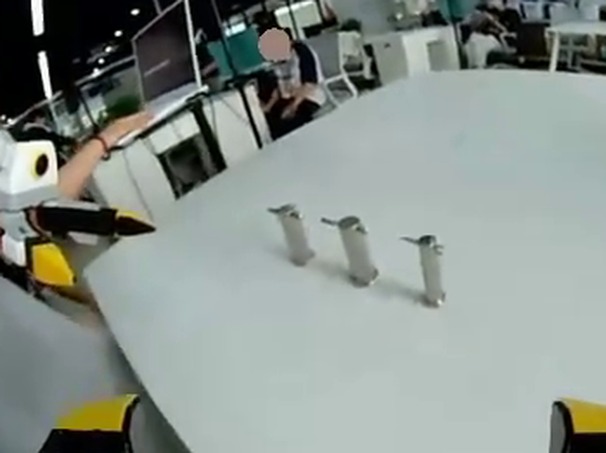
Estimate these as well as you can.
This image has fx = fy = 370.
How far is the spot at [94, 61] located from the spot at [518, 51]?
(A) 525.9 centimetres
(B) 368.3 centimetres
(A)
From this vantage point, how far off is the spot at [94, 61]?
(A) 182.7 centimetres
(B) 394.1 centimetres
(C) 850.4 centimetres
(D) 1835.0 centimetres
(B)
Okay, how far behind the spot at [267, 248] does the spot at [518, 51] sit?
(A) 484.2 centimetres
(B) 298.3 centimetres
(B)
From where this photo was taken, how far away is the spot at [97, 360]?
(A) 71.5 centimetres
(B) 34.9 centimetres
(B)
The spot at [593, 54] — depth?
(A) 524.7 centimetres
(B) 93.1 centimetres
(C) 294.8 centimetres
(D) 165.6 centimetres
(C)
